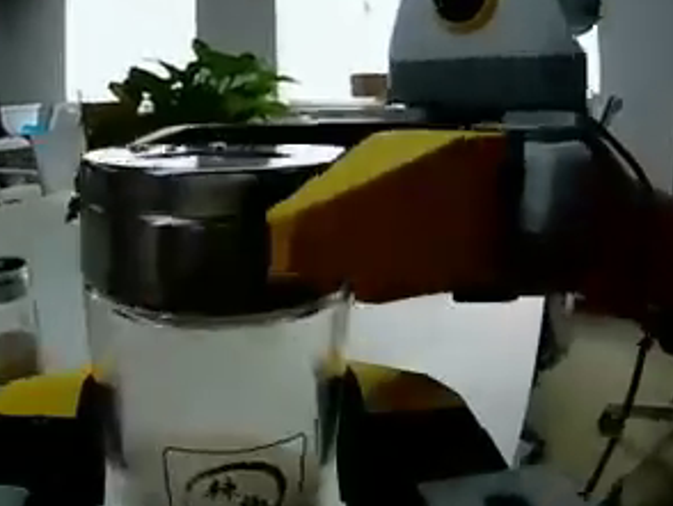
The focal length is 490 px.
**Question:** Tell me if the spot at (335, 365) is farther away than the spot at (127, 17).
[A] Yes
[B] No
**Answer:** [B] No

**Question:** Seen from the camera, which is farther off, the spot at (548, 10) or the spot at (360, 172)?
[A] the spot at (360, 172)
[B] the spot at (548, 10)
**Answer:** [B] the spot at (548, 10)

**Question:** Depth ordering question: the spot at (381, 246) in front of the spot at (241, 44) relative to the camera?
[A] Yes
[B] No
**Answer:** [A] Yes

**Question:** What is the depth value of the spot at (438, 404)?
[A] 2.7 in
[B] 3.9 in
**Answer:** [B] 3.9 in

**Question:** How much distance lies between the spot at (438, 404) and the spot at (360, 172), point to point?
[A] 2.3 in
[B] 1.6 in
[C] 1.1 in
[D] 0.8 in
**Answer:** [A] 2.3 in

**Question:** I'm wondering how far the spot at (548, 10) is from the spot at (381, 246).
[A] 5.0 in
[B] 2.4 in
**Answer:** [A] 5.0 in

